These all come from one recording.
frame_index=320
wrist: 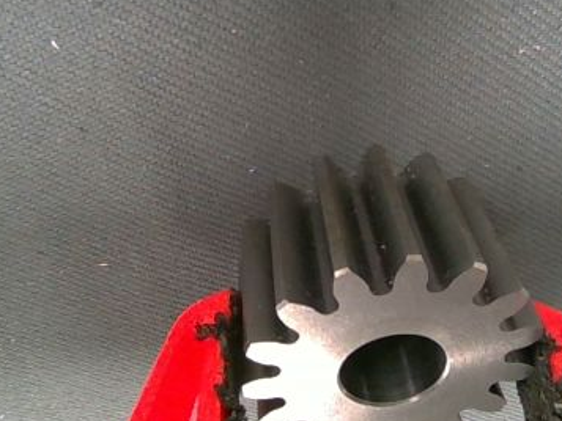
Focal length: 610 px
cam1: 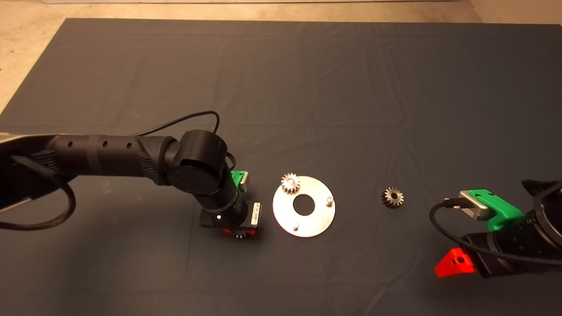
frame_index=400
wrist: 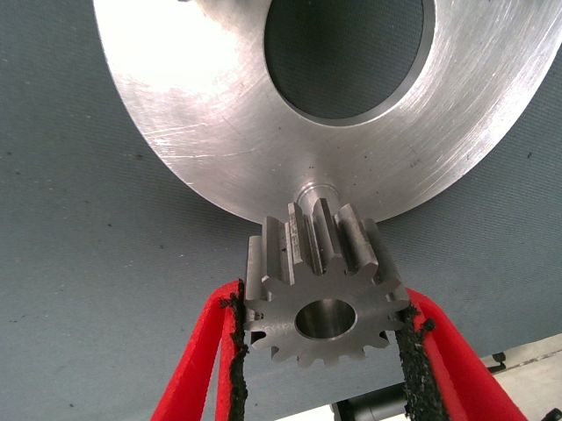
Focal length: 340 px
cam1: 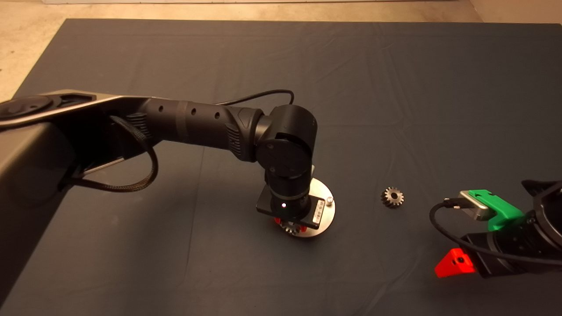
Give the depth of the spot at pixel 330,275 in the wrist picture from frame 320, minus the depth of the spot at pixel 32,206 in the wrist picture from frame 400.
-43 mm

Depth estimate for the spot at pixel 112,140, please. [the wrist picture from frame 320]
86 mm

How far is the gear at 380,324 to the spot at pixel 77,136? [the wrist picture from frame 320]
48 mm

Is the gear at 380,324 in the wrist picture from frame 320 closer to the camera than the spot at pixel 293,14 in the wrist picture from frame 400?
Yes

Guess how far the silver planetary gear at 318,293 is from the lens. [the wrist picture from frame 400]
80 mm

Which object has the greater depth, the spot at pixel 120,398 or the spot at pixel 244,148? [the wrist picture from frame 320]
The spot at pixel 120,398

